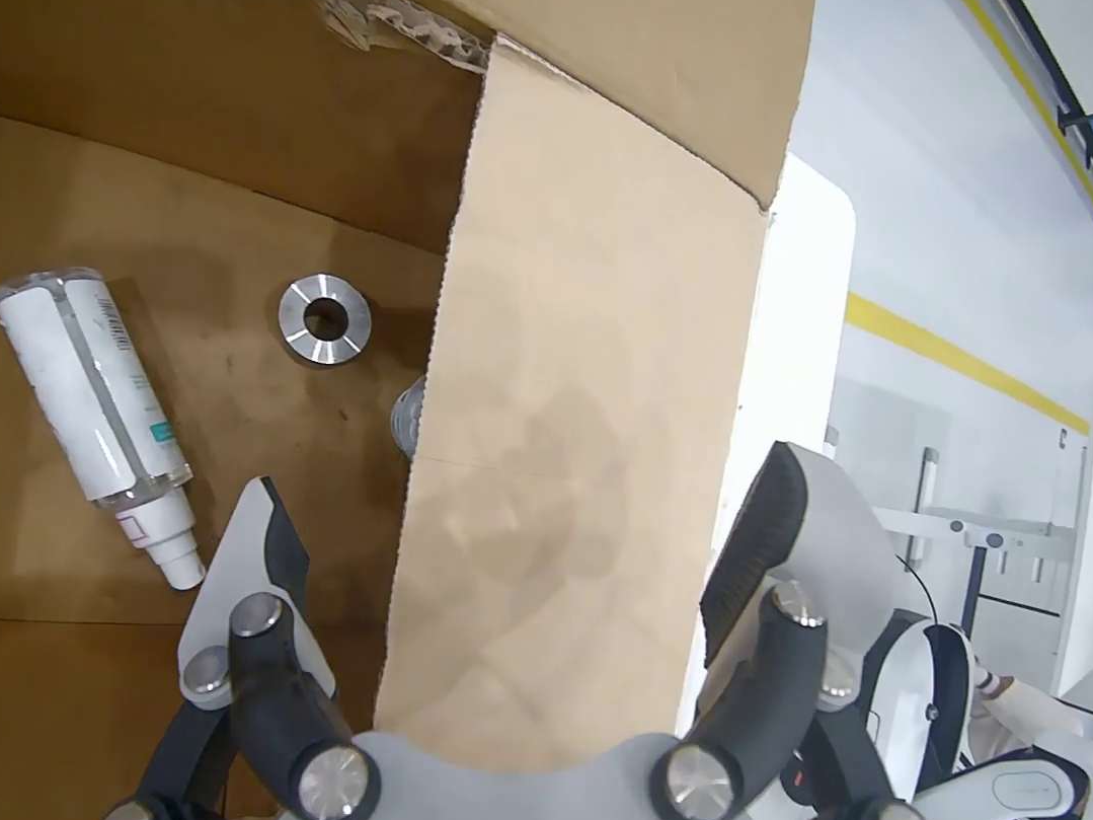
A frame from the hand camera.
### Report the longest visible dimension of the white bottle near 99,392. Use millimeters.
about 147 millimeters

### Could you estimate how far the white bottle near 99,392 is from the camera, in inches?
about 7.8 inches

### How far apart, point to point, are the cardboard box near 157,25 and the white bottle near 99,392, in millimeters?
about 136 millimeters

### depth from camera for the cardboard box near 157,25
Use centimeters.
about 15.3 centimeters

